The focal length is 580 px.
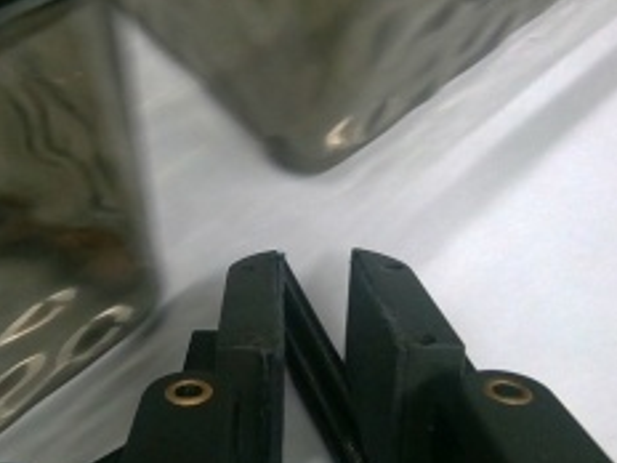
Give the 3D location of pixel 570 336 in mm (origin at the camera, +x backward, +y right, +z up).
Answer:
(-123, 54, -22)

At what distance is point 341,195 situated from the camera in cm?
13.0

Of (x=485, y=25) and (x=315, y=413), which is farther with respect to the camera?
(x=485, y=25)

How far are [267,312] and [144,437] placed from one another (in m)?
0.027

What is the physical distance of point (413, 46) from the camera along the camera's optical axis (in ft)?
0.375

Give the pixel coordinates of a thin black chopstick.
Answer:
(352, 456)

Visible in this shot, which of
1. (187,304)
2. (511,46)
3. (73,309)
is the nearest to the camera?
(73,309)

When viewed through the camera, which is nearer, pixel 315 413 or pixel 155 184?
pixel 315 413

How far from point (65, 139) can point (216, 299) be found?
6.3 cm

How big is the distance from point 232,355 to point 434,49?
83mm

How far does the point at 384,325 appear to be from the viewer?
0.257ft

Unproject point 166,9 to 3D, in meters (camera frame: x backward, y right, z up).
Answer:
(-0.125, -0.031, 0.048)

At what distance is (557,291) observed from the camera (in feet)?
0.417

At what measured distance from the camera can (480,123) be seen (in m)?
0.145

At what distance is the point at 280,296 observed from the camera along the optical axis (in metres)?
0.085

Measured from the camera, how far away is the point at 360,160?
0.135 meters

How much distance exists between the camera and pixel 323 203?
129 millimetres

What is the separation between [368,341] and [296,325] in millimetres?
17
